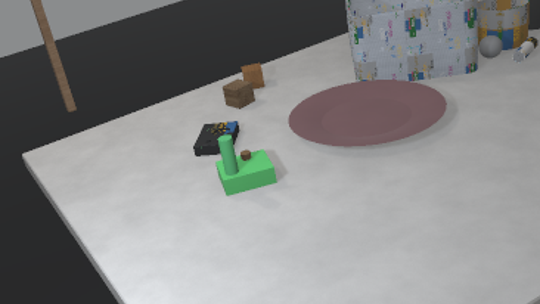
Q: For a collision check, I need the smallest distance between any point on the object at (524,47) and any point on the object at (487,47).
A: about 24 millimetres
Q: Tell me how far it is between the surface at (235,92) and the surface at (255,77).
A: about 93 millimetres
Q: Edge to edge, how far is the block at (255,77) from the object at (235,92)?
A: about 33 millimetres
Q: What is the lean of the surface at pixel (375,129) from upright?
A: about 86 deg
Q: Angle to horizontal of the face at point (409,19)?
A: about 90 deg
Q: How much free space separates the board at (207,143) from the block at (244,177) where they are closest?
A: about 65 millimetres
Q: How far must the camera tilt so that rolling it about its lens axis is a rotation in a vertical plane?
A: about 27 deg
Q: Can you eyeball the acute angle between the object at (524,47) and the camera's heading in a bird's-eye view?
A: about 40 deg
